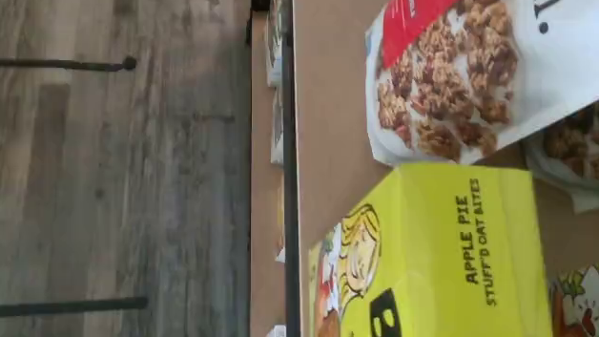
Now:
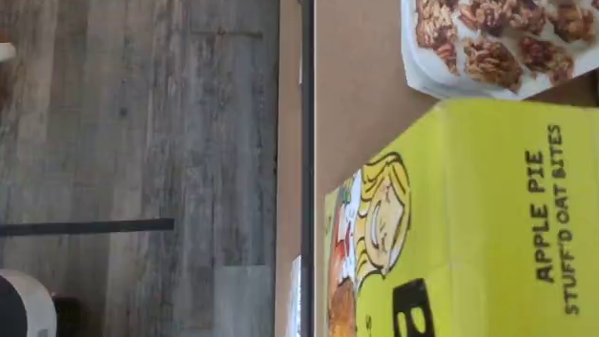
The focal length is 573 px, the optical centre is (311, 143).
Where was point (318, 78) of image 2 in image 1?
[300, 154]
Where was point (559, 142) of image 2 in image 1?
[478, 190]
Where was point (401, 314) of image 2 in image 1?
[376, 318]
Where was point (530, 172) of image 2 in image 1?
[459, 210]
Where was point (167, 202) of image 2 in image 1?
[141, 281]
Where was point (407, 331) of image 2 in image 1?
[381, 328]
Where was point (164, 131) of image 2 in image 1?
[140, 210]
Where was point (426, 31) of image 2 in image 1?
[387, 115]
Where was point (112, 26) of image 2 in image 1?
[91, 111]
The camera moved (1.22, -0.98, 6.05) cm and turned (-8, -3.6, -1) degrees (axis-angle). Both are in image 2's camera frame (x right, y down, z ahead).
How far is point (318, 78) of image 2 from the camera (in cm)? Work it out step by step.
Match in image 1: (300, 154)
Lens distortion: small
With the camera's turn undone = (300, 154) rotated by (8, 3.6, 1) degrees = (337, 74)
Parallax in x = 337 - 318 = 19 px
Pixels from centre = 337 - 311 = 26 px
Depth = (focal length × move right - pixels from centre × move ahead) / parallax = (573 × 1.22 - 26 × 6.05) / 19 = (699.06 - 157.3) / 19 = 541.76 / 19 = 28.5 cm
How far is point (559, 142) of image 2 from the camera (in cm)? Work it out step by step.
Match in image 1: (478, 190)
Lens distortion: small
With the camera's turn undone = (478, 190) rotated by (8, 3.6, 1) degrees = (517, 113)
Parallax in x = 517 - 559 = -42 px
Pixels from centre = 517 - 311 = 206 px
Depth = (focal length × move right - pixels from centre × move ahead) / parallax = (573 × 1.22 - 206 × 6.05) / (-42) = (699.06 - 1246.3) / (-42) = -547.24 / (-42) = 13.0 cm
